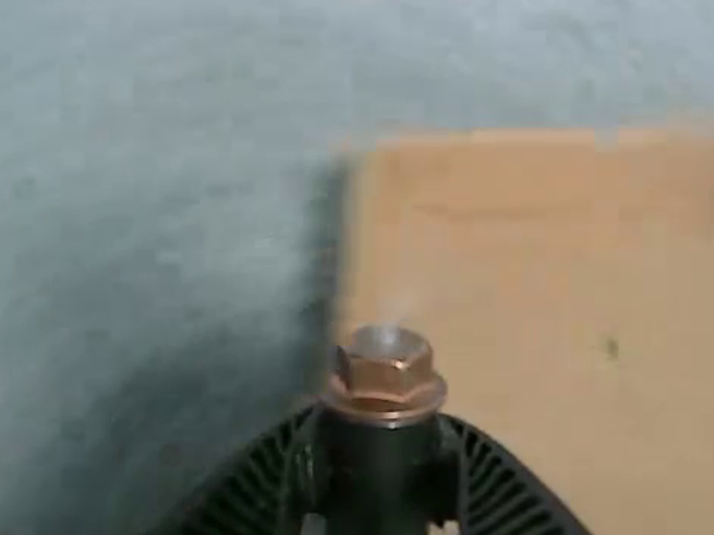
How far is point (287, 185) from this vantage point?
0.922 ft

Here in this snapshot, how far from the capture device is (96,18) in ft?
1.151

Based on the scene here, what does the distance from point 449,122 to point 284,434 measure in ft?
0.658

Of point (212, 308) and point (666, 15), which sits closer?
point (212, 308)

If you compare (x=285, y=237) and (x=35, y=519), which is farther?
(x=285, y=237)

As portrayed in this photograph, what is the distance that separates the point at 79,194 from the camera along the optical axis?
291 millimetres

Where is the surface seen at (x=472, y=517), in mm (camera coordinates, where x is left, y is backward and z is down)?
(-17, -96, 36)

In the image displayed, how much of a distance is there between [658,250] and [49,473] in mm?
220

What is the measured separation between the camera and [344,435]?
0.113 metres

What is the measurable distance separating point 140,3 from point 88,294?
0.541 feet

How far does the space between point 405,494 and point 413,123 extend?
20.3 cm

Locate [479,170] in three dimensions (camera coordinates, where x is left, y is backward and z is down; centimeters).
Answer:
(-4.1, -23.0, -3.3)

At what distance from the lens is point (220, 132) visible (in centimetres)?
30.1

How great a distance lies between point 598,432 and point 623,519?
2.7 cm

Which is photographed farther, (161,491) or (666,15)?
(666,15)

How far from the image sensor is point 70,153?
30.4 centimetres

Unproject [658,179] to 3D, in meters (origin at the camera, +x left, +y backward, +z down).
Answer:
(-0.101, -0.224, -0.030)

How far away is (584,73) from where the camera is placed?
295 mm

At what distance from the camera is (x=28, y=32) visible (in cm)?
35.1

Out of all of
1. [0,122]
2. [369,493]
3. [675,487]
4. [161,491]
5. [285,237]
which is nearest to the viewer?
[369,493]

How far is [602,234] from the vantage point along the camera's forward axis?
9.61 inches

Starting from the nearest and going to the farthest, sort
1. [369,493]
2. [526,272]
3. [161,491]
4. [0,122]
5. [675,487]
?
[369,493], [675,487], [161,491], [526,272], [0,122]

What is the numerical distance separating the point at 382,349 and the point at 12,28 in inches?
12.57
